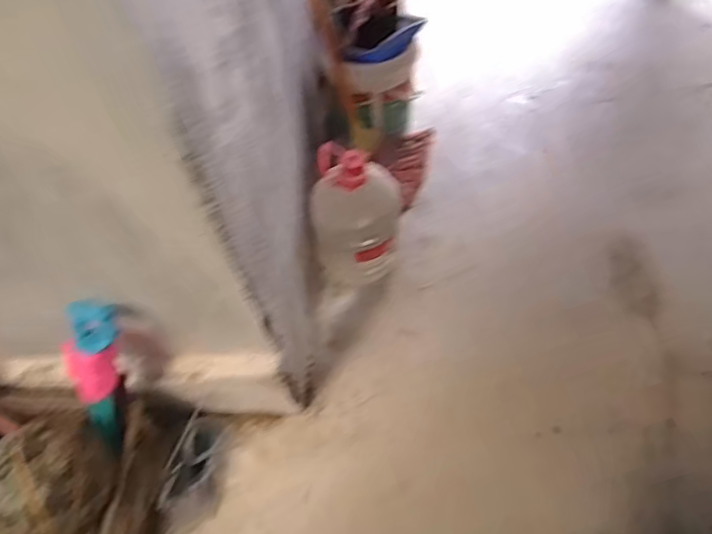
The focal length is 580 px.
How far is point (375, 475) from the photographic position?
1.36 meters

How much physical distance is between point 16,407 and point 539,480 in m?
1.18

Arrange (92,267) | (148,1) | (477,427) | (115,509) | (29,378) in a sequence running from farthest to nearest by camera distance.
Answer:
(477,427) > (29,378) > (115,509) > (92,267) > (148,1)

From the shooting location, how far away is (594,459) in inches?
53.76

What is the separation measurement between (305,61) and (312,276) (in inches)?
25.65

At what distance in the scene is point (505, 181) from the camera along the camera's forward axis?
1.82m

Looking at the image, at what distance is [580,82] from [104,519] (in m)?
2.11

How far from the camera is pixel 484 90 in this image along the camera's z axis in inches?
92.03

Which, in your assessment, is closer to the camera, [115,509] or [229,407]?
[115,509]

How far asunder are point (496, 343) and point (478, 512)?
438 mm

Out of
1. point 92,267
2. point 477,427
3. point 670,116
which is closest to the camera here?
point 92,267

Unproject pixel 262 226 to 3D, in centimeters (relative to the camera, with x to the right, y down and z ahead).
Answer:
(-18.5, -8.1, 114.7)

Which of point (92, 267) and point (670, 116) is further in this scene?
point (670, 116)

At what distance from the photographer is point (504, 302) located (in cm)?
163.6

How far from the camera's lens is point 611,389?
1.47 metres

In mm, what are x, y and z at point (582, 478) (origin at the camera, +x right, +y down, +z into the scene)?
(521, 488, 1341)

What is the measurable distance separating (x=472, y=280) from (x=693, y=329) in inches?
27.91

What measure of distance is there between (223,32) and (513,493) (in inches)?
44.33

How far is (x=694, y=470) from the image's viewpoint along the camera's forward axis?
1346 millimetres

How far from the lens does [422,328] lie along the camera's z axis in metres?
1.55

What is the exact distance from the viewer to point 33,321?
41.92 inches

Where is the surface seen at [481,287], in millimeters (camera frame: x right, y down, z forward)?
(358, 59, 1654)
